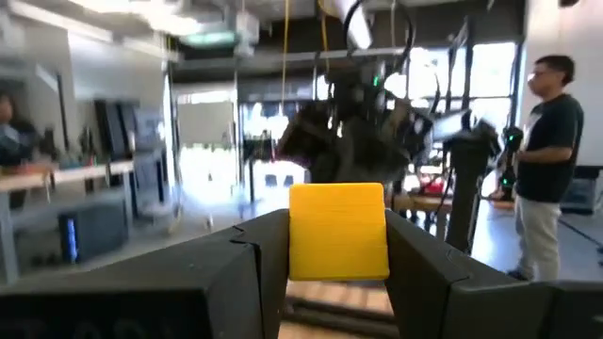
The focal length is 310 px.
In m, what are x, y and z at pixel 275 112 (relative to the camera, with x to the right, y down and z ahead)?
(-0.430, -0.891, 4.535)

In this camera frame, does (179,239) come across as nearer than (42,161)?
No

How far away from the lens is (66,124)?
11.664ft

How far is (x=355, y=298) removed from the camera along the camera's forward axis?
76.5 cm

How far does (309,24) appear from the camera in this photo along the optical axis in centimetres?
444.6

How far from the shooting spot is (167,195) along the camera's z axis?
4.47m

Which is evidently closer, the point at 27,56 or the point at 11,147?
the point at 11,147

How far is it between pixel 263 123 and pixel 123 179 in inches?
78.22

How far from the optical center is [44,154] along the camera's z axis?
116.25 inches

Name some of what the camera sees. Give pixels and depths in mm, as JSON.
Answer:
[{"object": "block", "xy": [336, 232], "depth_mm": 92}]

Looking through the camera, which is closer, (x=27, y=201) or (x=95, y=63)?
(x=27, y=201)

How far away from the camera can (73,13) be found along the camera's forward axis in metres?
3.60

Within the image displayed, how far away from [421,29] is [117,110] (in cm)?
408.9

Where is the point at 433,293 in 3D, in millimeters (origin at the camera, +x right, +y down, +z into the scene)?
(28, 26, 66)

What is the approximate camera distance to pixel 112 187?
11.316 ft

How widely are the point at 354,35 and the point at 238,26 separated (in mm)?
1623

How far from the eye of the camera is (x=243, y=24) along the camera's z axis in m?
4.25

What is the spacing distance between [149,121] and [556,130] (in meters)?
4.22
